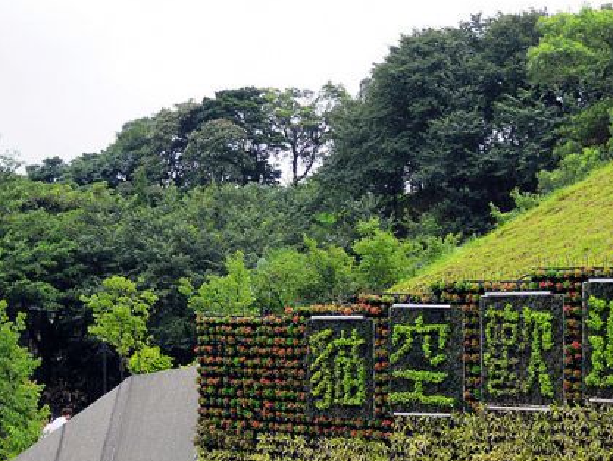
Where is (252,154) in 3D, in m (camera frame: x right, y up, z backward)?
(-3.19, 4.44, -75.92)

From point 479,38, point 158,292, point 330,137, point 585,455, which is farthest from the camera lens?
point 330,137

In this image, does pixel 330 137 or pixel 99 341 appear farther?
pixel 330 137

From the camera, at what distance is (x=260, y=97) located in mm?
77017

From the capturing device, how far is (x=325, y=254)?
125ft

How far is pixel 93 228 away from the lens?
160 ft

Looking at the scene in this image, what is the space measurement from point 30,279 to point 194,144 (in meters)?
27.9

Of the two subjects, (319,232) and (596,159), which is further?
(319,232)

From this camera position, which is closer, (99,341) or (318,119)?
(99,341)

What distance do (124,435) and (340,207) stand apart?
31.5 m

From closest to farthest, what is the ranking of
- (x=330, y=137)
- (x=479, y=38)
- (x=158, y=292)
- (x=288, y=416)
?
(x=288, y=416) → (x=158, y=292) → (x=479, y=38) → (x=330, y=137)

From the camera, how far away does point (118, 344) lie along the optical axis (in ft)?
129

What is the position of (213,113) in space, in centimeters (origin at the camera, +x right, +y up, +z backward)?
(-550, 695, -7693)

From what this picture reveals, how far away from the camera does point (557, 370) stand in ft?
51.0

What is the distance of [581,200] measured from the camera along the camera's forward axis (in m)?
27.7

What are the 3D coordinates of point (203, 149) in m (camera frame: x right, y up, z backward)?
(-5.88, 4.66, -73.95)

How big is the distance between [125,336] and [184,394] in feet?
61.0

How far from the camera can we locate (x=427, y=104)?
51479 millimetres

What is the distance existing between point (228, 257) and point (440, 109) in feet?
44.1

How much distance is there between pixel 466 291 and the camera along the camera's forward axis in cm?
1644

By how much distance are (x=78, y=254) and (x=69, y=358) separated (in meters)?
4.30

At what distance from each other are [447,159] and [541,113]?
3949 millimetres

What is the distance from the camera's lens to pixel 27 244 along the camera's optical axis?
46.9 m
